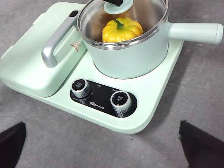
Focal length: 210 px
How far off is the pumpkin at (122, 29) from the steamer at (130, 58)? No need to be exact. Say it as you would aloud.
sixty-eight millimetres

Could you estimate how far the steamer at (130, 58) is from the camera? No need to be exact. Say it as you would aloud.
three hundred thirty-nine millimetres

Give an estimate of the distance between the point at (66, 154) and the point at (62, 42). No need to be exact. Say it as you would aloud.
two hundred fourteen millimetres

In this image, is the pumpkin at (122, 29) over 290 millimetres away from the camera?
yes

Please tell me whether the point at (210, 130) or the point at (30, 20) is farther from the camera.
the point at (30, 20)

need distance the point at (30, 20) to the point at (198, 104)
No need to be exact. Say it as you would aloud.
five hundred eighty-one millimetres

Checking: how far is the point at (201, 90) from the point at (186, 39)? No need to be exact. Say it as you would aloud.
one hundred fourteen millimetres

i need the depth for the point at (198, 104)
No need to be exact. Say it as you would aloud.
three hundred eighty-three millimetres

